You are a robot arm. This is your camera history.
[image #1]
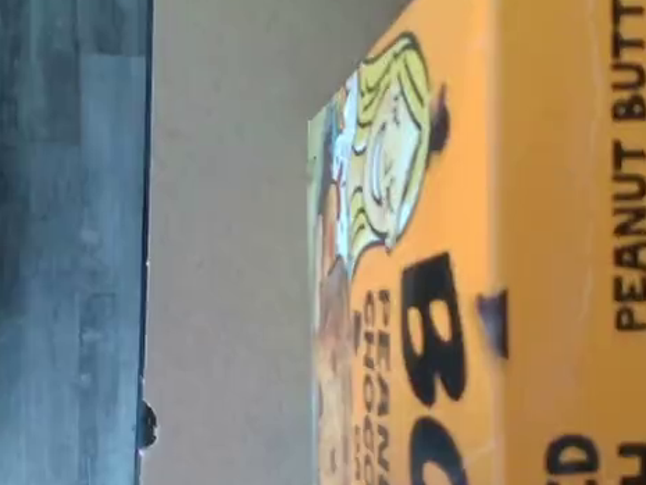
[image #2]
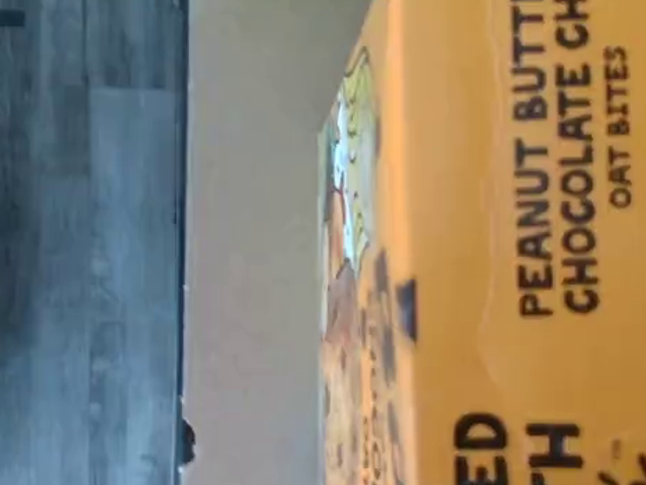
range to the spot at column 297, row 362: 0.253 m
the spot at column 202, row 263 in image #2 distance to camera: 0.250 m
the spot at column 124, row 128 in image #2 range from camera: 0.966 m
